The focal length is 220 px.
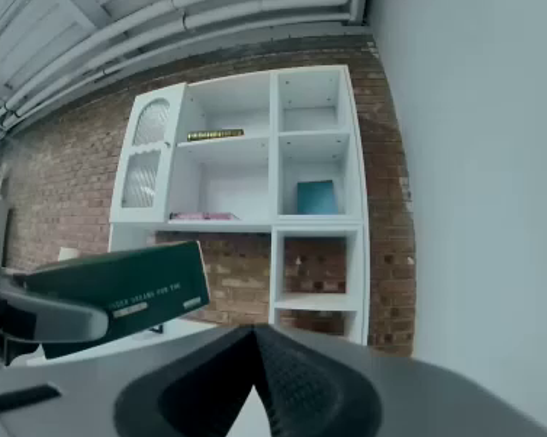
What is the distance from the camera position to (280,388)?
0.266ft

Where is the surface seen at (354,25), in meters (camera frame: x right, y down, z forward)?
(0.602, -1.335, 1.207)

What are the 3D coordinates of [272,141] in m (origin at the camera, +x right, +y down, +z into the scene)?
(-0.002, -0.275, 0.761)

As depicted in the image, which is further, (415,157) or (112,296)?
(415,157)

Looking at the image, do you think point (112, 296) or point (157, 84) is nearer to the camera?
point (112, 296)

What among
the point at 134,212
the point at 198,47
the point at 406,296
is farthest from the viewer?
the point at 198,47

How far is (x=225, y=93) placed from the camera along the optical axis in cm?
93.7

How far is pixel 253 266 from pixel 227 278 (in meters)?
0.14

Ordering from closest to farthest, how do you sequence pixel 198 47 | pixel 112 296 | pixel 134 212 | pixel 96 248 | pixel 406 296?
pixel 112 296 < pixel 134 212 < pixel 406 296 < pixel 96 248 < pixel 198 47

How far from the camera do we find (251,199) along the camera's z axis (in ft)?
3.27

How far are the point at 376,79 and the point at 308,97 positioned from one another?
0.51m

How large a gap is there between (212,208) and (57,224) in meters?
1.46

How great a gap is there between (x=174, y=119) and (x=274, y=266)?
2.377ft

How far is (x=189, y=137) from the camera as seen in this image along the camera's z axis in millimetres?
814

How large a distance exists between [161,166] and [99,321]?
0.79m

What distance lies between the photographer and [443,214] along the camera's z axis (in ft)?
2.42

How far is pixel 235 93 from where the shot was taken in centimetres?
93.9

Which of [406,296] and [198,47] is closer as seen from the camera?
[406,296]

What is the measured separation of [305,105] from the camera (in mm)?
1018

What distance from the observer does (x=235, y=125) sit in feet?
3.49

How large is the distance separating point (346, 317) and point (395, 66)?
4.131 feet

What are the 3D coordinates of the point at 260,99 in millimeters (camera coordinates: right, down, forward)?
(-54, -576, 983)

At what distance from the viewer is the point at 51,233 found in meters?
1.28
